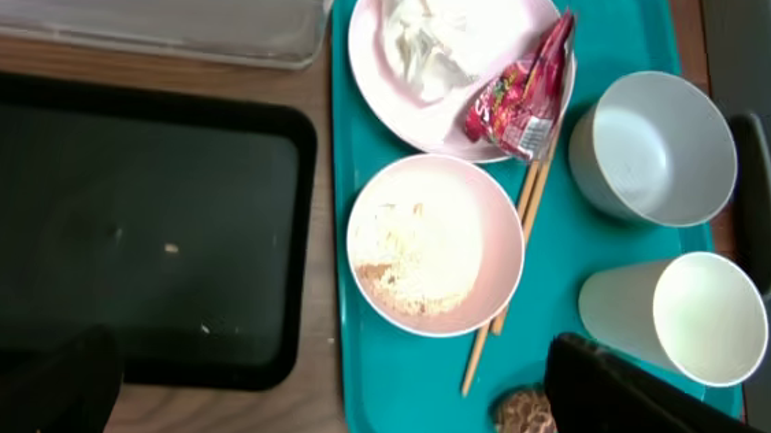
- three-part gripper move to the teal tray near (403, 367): right 4.9 cm / down 18.2 cm / forward 16.0 cm
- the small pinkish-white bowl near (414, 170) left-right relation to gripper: right
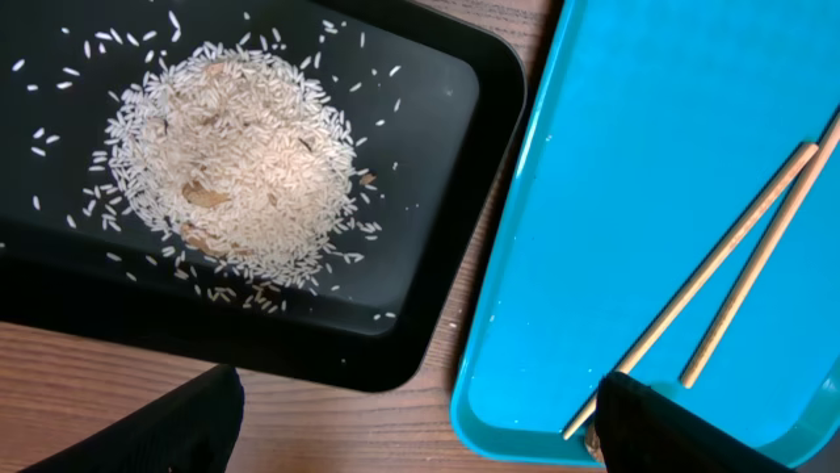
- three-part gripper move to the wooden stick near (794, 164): right 21.9 cm / up 0.2 cm / forward 17.1 cm
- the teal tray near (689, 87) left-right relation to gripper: right
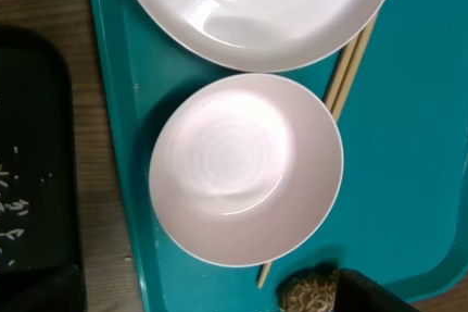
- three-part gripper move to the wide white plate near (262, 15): right 3.3 cm / up 5.5 cm / forward 17.3 cm
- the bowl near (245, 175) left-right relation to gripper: right
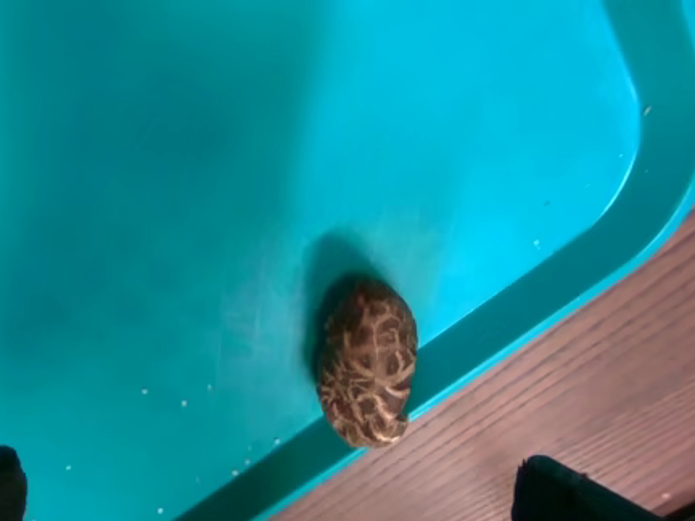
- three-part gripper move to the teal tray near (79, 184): left 5.7 cm / up 3.2 cm / forward 8.4 cm
